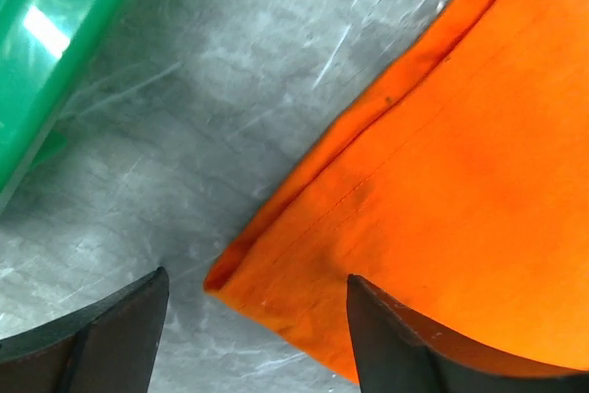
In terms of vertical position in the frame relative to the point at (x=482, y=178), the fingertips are further down.
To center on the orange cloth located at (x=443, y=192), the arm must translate right.
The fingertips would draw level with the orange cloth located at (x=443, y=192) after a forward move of 0.021 meters.
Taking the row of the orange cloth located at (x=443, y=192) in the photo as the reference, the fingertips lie below it.
